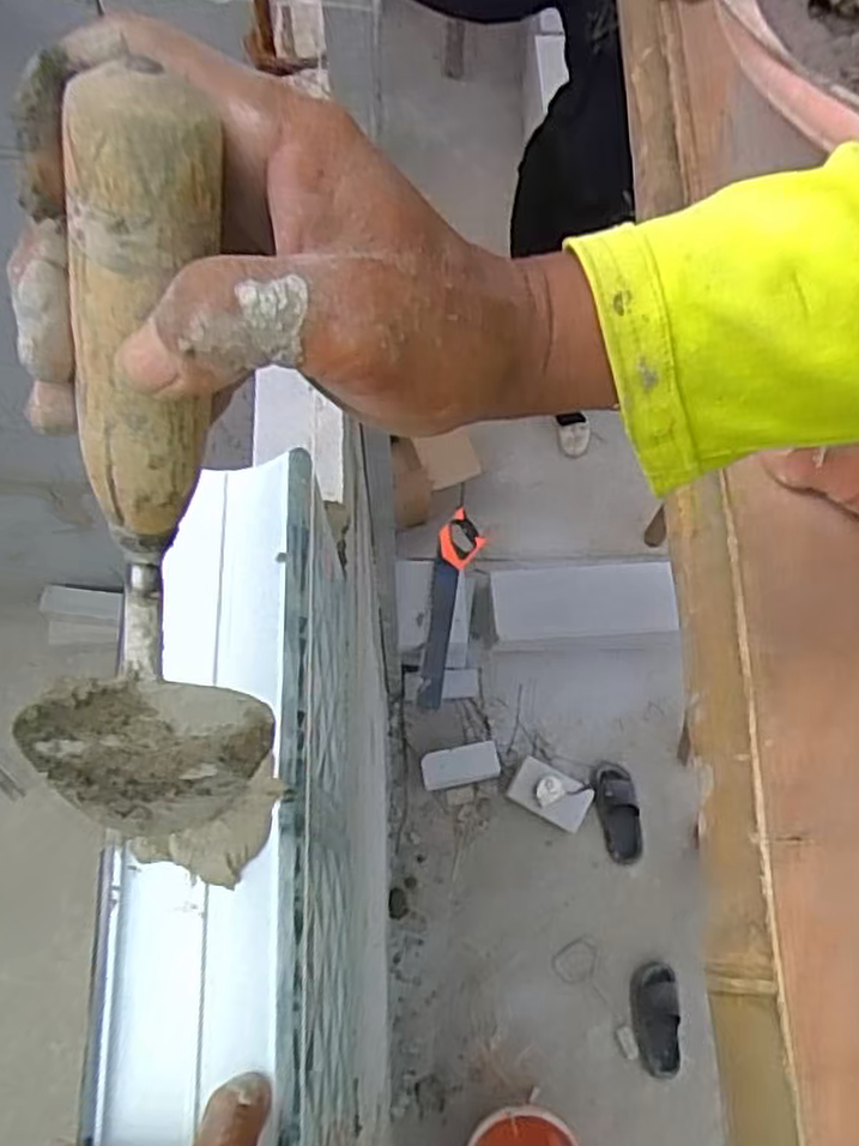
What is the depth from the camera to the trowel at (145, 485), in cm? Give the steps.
Edges: (89, 68), (160, 862)
Real size parallel to the image plane: about 22.6 cm
Size in pixels = sqrt((160 - 89)^2 + (862 - 68)^2) = 797 px
Focal length: about 840 px
Depth = focal length * real size / size in pixels = 840 * 22.6 / 797 = 23.8 cm
